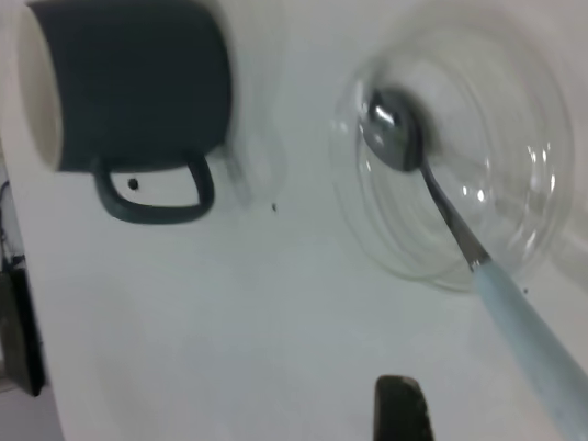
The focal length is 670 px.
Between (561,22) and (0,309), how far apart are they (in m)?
1.475

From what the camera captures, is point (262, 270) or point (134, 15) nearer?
point (134, 15)

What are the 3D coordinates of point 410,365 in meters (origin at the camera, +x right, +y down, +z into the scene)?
(0.047, 0.059, 0.270)

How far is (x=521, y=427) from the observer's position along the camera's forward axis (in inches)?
8.98

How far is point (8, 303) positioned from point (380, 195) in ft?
4.175

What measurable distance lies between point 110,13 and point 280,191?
4.49 inches

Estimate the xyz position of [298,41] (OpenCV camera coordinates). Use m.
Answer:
(0.002, -0.077, 0.289)

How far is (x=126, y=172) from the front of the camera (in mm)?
339

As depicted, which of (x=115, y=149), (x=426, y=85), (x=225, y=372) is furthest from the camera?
(x=225, y=372)

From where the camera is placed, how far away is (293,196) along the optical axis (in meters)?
0.318

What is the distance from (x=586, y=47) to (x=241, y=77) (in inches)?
7.36

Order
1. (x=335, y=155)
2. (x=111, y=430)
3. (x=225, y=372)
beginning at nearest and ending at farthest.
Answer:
(x=335, y=155), (x=225, y=372), (x=111, y=430)

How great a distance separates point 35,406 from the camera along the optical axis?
2685 mm

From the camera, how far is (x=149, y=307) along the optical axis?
0.519 metres

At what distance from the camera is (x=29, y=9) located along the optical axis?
1.008 feet

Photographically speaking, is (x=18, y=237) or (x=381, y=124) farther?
(x=18, y=237)

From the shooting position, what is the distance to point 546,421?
8.60 inches

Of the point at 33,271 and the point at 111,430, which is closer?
the point at 111,430

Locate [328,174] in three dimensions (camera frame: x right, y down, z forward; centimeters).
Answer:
(1.5, -2.0, 29.1)

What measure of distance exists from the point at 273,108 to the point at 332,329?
0.355 ft

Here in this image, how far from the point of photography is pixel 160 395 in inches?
21.20

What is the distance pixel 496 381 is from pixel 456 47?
114 mm

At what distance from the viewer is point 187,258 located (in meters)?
0.440
